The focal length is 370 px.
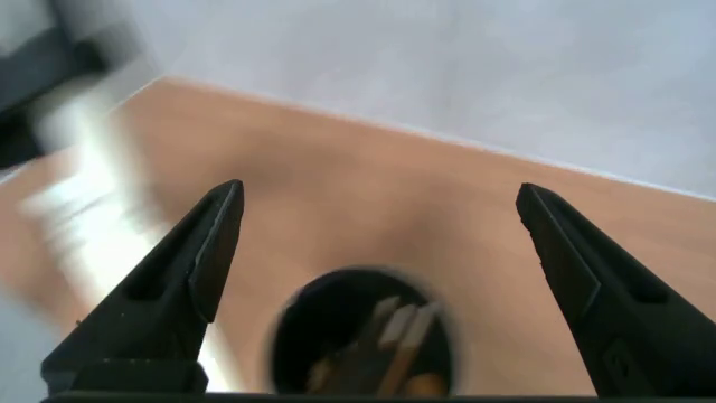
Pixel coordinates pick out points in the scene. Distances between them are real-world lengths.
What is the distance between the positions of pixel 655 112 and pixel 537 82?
151mm

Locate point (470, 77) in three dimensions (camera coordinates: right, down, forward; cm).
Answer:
(17.8, -19.5, 57.8)

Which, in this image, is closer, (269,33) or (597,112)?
(597,112)

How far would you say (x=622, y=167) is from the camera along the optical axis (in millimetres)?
551

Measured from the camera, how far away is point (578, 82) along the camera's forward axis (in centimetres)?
50.4

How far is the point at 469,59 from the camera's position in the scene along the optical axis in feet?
1.83

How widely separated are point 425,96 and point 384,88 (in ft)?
0.25

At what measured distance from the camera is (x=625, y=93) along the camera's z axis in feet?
1.58

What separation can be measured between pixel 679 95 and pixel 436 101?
12.83 inches

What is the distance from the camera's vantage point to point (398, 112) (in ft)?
2.26

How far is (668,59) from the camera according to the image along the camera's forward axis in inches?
17.01

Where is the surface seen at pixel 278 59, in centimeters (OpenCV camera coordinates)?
(-16.4, -29.0, 74.9)

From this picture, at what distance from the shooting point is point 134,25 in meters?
0.88

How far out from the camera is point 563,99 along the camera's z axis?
0.53 m

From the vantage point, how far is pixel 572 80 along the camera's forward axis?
505mm

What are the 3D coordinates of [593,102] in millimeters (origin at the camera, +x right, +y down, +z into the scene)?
(333, -139, 513)

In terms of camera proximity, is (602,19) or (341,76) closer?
(602,19)

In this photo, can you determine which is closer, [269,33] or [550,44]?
[550,44]

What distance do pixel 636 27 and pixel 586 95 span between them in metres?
0.10

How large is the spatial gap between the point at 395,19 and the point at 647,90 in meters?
0.36
